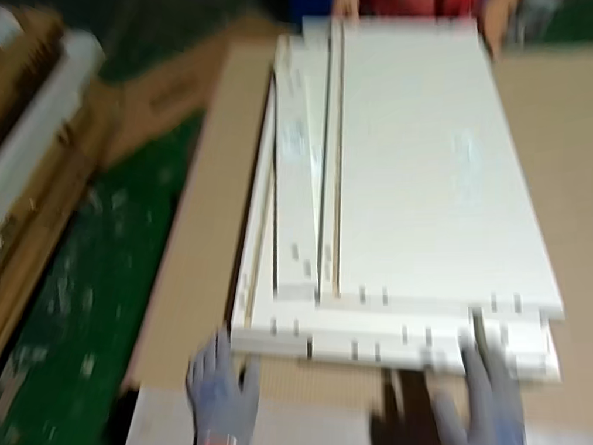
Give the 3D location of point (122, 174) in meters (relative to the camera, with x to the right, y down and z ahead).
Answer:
(-0.771, -0.214, 1.730)

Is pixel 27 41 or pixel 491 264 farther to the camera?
pixel 27 41

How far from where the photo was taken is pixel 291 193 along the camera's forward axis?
2.160 feet

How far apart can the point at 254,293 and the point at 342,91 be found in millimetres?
453

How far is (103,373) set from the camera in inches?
52.01

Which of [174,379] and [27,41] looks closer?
[174,379]

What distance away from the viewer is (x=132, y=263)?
1514mm

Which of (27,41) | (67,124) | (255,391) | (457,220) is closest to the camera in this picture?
(255,391)

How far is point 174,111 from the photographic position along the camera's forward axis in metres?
2.100

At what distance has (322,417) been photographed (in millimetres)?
547

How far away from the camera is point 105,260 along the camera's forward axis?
5.013ft

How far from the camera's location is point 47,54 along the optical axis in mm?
1296

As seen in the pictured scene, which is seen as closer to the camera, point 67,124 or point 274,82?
point 274,82

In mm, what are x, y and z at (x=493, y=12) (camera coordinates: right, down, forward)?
(438, -469, 869)

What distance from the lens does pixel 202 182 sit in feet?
2.463

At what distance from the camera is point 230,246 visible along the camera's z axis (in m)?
0.684

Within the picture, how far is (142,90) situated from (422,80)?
1.543 meters

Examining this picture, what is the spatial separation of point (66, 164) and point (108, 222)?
324mm

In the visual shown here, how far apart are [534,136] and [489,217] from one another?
1.918 feet

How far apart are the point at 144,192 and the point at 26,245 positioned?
1.590 feet

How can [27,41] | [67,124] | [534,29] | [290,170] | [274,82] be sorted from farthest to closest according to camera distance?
[534,29] → [67,124] → [27,41] → [274,82] → [290,170]

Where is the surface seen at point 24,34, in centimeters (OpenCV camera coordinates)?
(-84.1, -58.2, 120.7)

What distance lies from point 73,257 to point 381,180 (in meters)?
1.360
